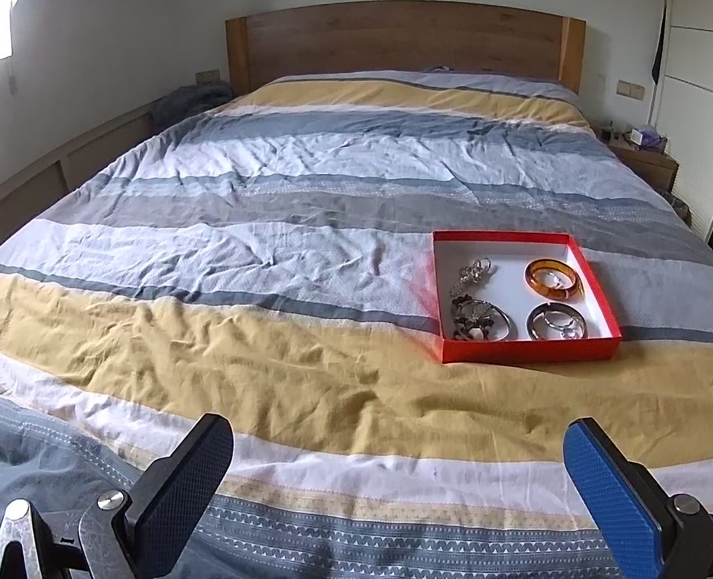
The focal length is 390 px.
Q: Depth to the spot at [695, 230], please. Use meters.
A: Around 1.221 meters
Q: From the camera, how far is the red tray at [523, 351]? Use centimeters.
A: Around 36.4 centimeters
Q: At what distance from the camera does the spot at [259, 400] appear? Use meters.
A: Around 0.360 meters
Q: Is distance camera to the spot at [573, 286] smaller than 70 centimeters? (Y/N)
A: Y
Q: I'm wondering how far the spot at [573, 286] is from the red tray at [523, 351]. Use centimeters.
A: Around 15.5 centimeters
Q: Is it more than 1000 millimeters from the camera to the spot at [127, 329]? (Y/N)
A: N
